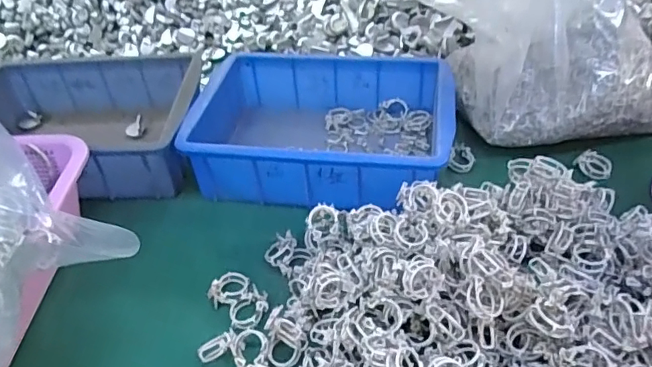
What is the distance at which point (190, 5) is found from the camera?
0.754m

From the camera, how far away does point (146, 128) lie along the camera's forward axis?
1.986ft

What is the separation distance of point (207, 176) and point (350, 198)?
0.441ft

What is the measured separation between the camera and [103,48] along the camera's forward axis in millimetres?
707

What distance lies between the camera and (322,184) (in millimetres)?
469

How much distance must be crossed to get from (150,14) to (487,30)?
0.471 m

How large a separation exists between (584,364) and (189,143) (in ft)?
1.124

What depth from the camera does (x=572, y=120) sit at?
1.596ft

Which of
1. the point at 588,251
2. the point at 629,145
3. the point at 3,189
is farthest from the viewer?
the point at 629,145

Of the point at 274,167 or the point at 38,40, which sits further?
the point at 38,40

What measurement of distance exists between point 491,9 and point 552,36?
0.214 ft

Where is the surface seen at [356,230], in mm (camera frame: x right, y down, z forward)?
(24, 37, 406)

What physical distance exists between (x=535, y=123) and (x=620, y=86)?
8.1 cm

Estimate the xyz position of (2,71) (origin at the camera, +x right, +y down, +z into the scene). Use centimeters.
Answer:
(-36.9, -12.7, 59.3)

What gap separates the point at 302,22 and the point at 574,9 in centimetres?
35.2

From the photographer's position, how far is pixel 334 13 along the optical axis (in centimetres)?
68.7

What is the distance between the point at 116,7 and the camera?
0.728 metres

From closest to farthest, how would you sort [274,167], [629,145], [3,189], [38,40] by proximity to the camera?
[3,189]
[274,167]
[629,145]
[38,40]

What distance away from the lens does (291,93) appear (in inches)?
23.63

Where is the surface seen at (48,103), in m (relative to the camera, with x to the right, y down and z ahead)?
(-0.336, -0.096, 0.628)

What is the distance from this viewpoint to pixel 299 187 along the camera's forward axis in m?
0.477

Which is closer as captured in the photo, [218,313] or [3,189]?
[3,189]

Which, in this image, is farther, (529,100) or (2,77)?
(2,77)
